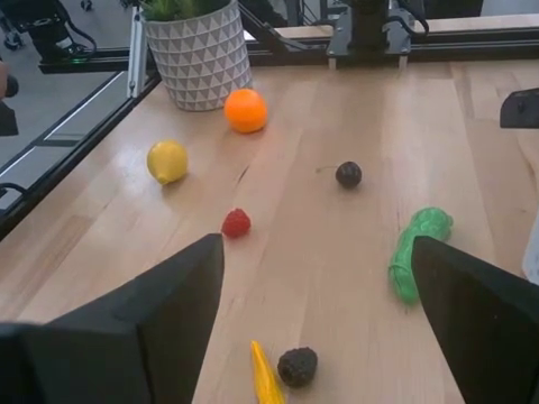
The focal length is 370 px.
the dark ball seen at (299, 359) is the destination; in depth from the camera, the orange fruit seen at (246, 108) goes closer
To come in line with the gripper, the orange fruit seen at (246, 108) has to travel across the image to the right.
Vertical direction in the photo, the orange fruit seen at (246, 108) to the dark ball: down.
